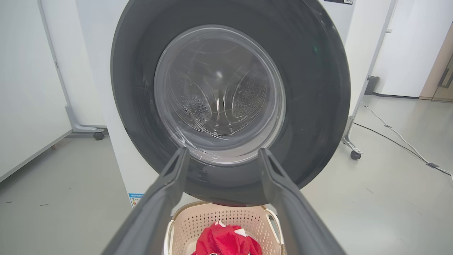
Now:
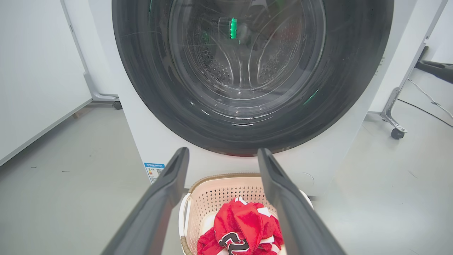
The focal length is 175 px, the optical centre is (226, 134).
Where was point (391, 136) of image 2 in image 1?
[351, 157]
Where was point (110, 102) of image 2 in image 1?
[91, 133]
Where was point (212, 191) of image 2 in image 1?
[194, 217]
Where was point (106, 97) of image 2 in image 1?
[87, 128]
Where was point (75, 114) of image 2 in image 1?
[54, 145]
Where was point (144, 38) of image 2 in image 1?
[136, 87]
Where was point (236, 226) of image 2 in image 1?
[216, 248]
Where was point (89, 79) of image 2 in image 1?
[70, 111]
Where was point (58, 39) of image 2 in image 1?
[43, 74]
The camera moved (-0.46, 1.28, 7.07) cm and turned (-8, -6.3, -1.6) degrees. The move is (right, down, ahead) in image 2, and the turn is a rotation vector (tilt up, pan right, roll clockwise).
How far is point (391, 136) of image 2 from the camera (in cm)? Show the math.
Match in image 1: (351, 157)
Lens distortion: too large to triangulate
Estimated depth ≈ 84.8 cm
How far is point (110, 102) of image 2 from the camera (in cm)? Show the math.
Match in image 1: (91, 133)
Lens distortion: small
Corrected for the turn = (91, 133) rotated by (8, 6.3, 1.6) degrees = (118, 106)
Shift in x = 118 - 110 = 8 px, too small to triangulate
Estimated depth ≈ 97.4 cm
